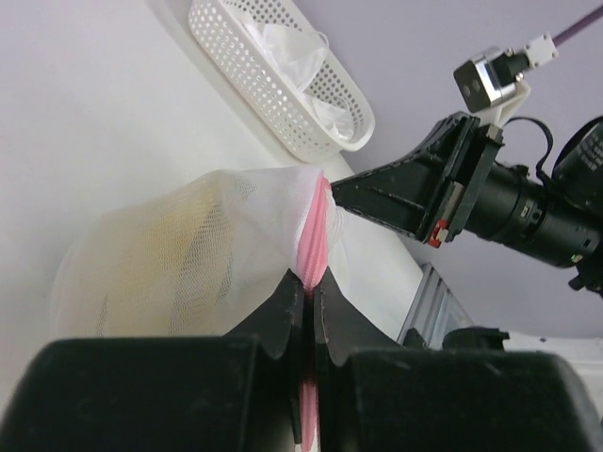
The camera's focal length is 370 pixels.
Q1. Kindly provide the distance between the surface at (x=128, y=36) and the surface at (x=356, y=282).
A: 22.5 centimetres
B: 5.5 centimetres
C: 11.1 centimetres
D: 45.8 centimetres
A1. D

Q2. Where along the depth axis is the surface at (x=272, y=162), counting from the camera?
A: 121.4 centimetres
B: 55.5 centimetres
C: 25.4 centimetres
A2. B

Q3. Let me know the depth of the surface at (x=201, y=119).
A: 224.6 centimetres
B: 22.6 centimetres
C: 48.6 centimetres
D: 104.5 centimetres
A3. C

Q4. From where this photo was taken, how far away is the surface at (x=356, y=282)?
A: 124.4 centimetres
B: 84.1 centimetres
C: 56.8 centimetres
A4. C

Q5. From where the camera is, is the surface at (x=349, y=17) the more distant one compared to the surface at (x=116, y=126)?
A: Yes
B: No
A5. A

